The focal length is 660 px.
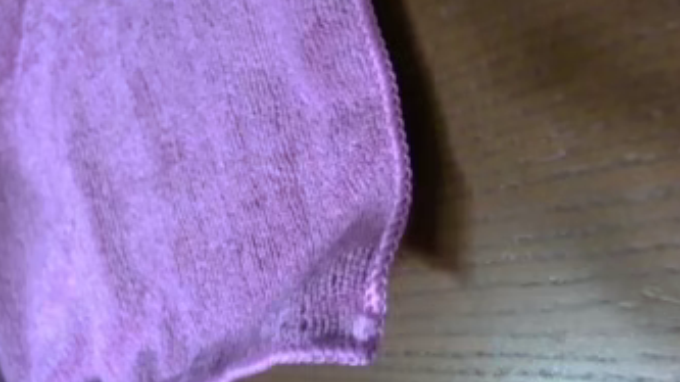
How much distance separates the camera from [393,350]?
0.171 metres

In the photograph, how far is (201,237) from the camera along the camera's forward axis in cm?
20.9

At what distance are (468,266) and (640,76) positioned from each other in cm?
5.4

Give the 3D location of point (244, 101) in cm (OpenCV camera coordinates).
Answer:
(-2.8, -2.5, 19.1)

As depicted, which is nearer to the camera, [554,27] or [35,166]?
[554,27]

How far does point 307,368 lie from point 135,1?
0.431ft

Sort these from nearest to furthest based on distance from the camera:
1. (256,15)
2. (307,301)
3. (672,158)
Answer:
(672,158) < (307,301) < (256,15)

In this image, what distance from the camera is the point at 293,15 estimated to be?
0.573ft

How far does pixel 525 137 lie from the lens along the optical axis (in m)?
0.144

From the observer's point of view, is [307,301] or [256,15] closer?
[307,301]

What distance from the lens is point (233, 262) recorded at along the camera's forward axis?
0.200 meters

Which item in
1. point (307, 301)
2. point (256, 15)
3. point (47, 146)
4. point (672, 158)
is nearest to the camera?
point (672, 158)

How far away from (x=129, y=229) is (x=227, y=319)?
57 millimetres

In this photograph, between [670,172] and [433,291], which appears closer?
[670,172]

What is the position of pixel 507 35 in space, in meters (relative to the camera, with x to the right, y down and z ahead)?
(0.035, -0.033, 0.145)

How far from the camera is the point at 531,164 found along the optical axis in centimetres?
14.4

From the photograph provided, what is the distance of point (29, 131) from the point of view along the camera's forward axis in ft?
0.893

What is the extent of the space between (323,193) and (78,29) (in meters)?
0.129

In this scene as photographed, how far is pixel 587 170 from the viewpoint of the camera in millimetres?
137

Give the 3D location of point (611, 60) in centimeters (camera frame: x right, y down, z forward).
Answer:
(5.2, -2.5, 13.3)

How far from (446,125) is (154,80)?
0.107 m

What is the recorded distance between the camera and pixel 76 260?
25.7cm

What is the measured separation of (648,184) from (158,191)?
15.0 cm
